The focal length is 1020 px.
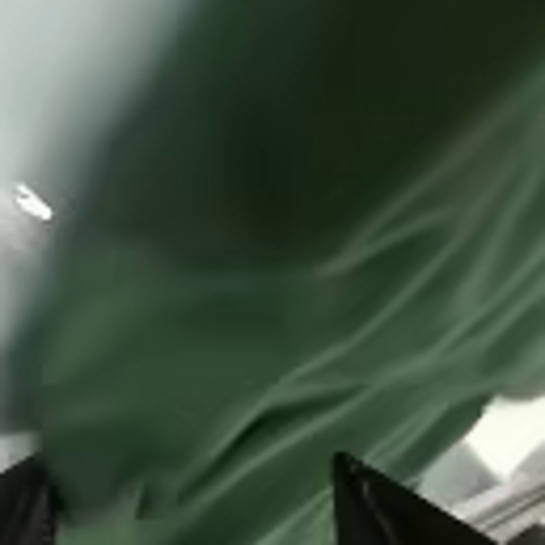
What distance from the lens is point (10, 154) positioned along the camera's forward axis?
0.397ft

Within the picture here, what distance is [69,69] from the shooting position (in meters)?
0.118

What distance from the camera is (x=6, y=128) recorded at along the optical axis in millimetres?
118

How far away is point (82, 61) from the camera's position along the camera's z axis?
118mm

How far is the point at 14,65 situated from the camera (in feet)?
0.369
